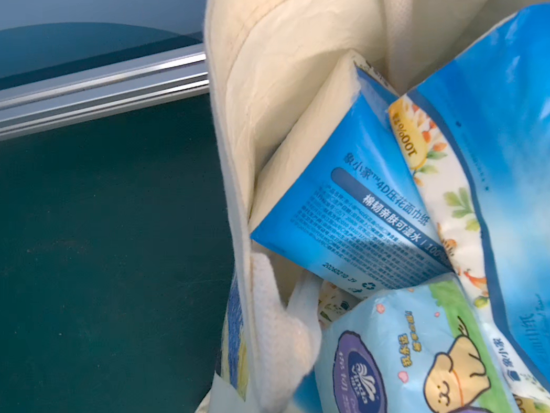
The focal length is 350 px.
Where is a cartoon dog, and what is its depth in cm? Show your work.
Position in the image: (434, 403)
Edge pixels: (425, 397), (479, 354)
Size in the image = sqrt((479 - 425)^2 + (397 - 354)^2) = 69 px
True size ≈ 2.6 cm
Distance = focal length * true size / size in the image = 350 * 2.6 / 69 = 13.2 cm
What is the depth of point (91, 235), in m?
0.385
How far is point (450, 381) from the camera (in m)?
0.131
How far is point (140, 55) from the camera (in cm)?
37.7
